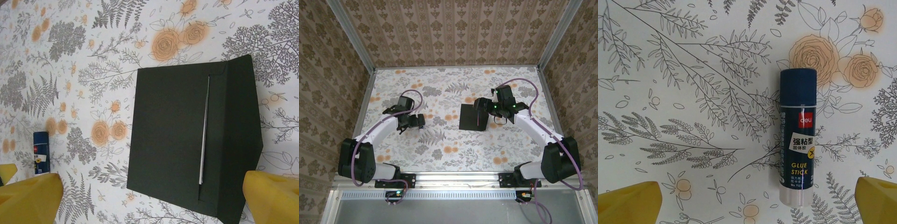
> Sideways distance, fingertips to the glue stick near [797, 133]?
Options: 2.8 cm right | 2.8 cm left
2.8 cm right
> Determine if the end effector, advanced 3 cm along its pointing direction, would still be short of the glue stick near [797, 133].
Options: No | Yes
Yes
